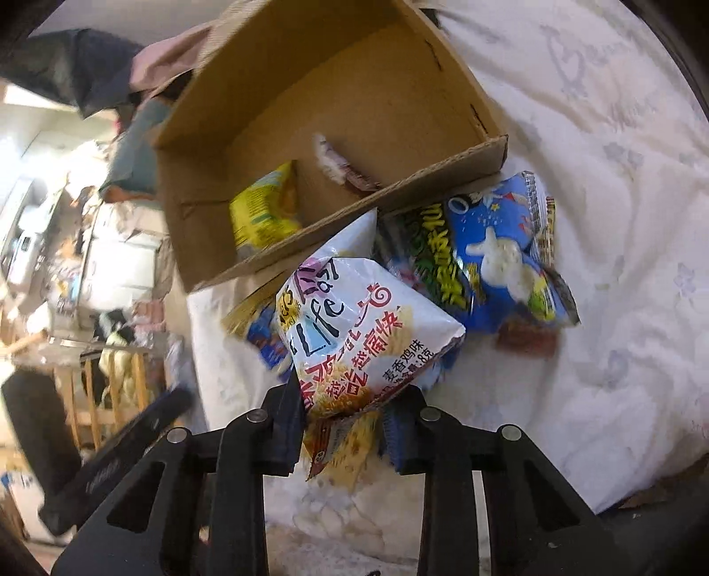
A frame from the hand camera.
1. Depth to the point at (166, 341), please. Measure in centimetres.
146.8 centimetres
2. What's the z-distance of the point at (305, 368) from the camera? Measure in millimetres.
97 millimetres
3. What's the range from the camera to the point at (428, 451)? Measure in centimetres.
6.4 centimetres
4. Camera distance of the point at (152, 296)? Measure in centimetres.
217.0 centimetres
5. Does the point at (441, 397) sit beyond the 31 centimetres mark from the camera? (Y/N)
N
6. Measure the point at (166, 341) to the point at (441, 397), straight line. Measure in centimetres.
178.4 centimetres
